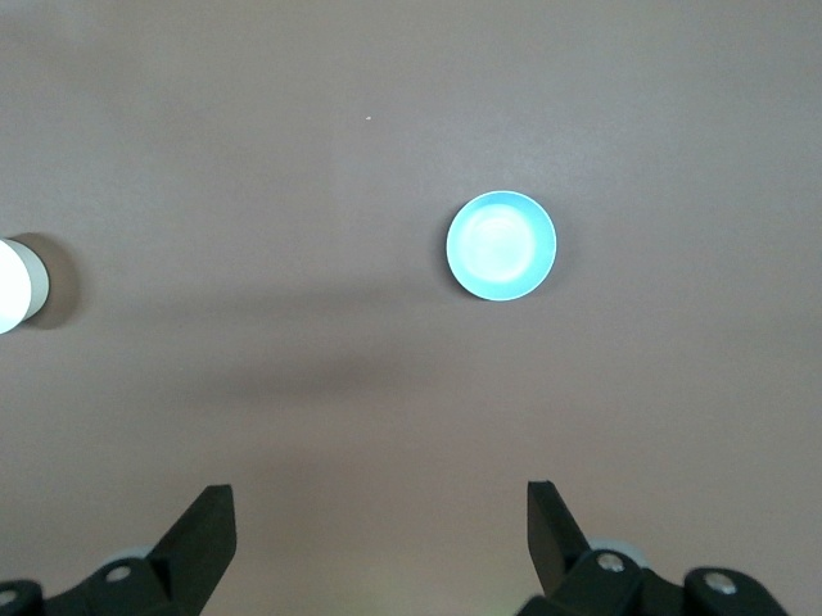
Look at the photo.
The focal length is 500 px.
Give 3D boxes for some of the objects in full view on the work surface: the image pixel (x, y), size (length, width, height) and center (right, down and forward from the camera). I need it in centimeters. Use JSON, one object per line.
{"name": "light blue bowl", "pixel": [501, 247], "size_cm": [11.9, 11.9, 2.1], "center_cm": [10.3, -7.0, 57.0]}

